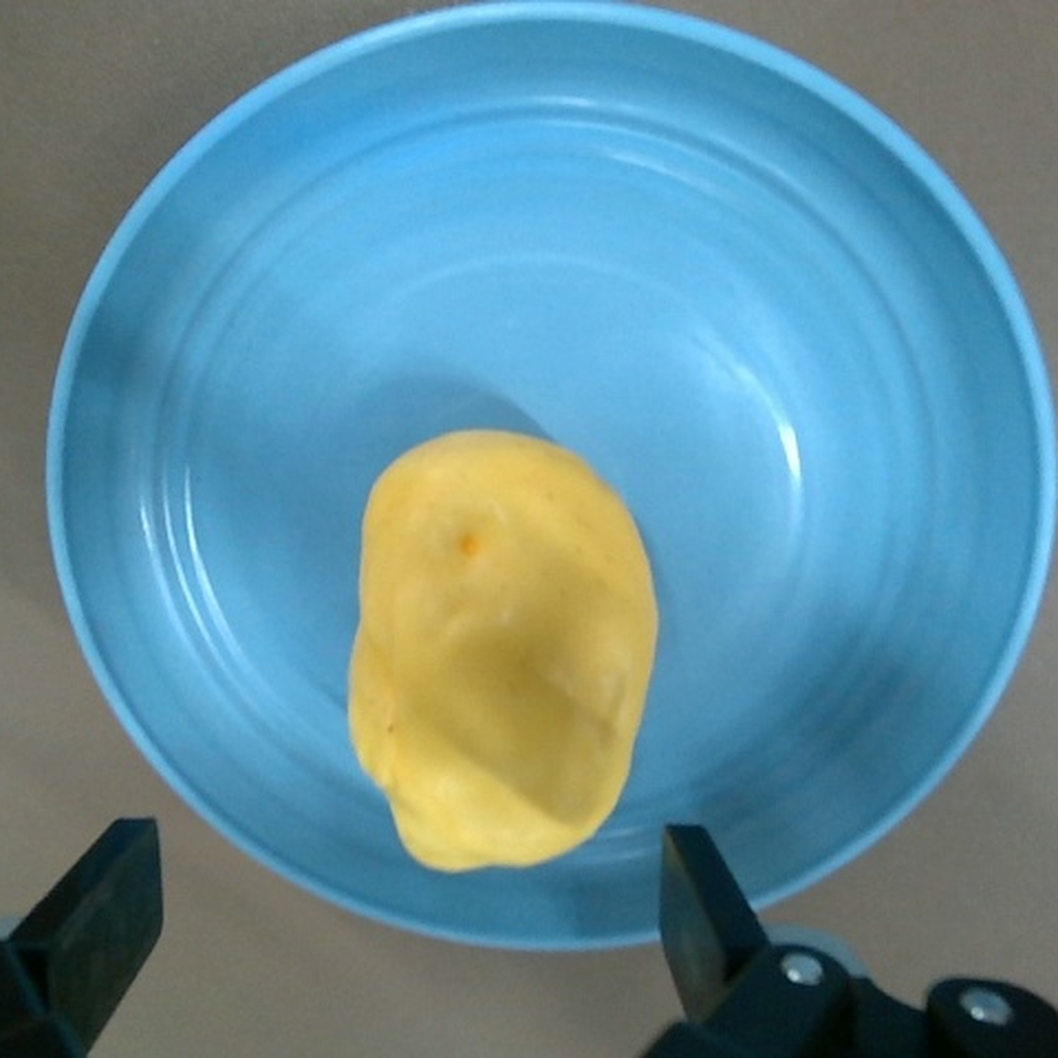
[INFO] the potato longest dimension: 8.3 cm
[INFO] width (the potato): 5.6 cm
